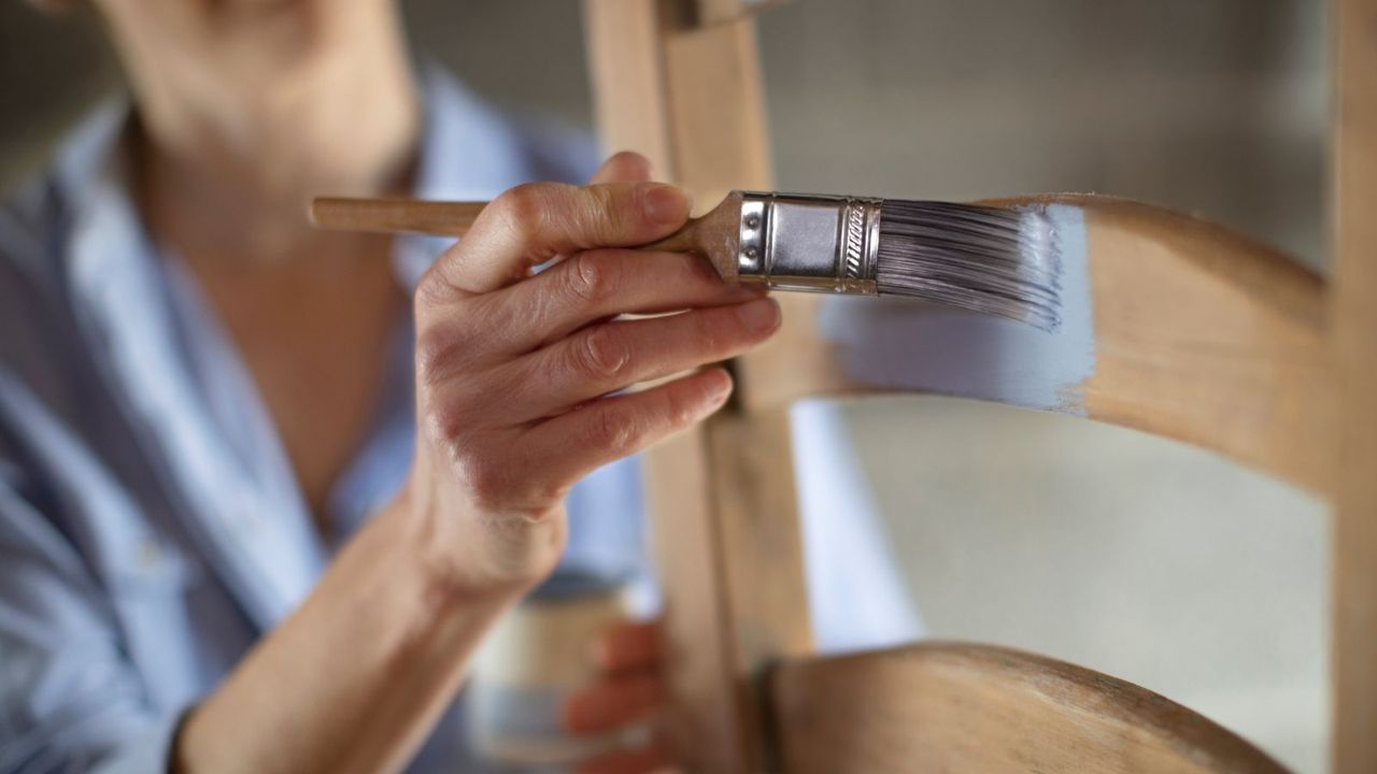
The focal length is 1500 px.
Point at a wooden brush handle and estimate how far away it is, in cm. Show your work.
Location: (463, 215)
Edge pixels: (314, 211), (736, 235)
Size in the image = √((736 - 314)² + (235 - 211)²) = 423 px
Real size ≈ 14.0 cm
Depth = focal length × real size / size in the image = 1500 × 14.0 / 423 = 49.6 cm
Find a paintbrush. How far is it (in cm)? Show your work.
Location: (824, 246)
Edge pixels: (311, 202), (1061, 263)
Size in the image = √((1061 - 311)² + (263 - 202)²) = 752 px
Real size ≈ 22.4 cm
Depth = focal length × real size / size in the image = 1500 × 22.4 / 752 = 44.7 cm
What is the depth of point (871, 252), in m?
0.44
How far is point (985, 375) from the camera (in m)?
0.47
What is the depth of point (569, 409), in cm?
48.1
